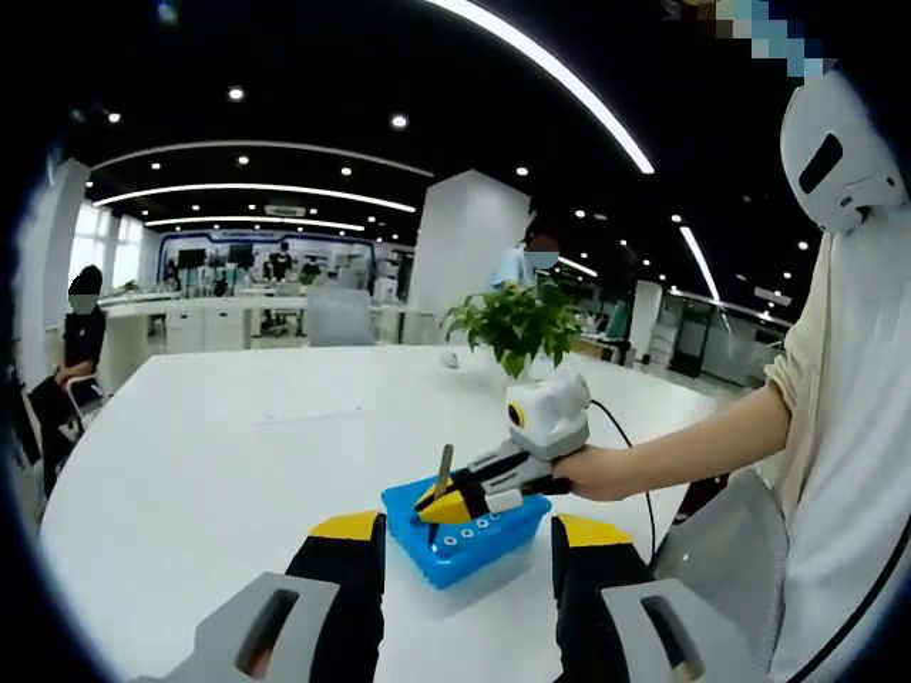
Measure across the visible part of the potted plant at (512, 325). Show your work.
True span ≈ 27.1 cm
Edges: (496, 284), (528, 367)
Span in the image = sqrt((528 - 496)^2 + (367 - 284)^2) = 89 px
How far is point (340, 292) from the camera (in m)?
1.76
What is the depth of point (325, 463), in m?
0.41
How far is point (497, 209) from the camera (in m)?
3.32
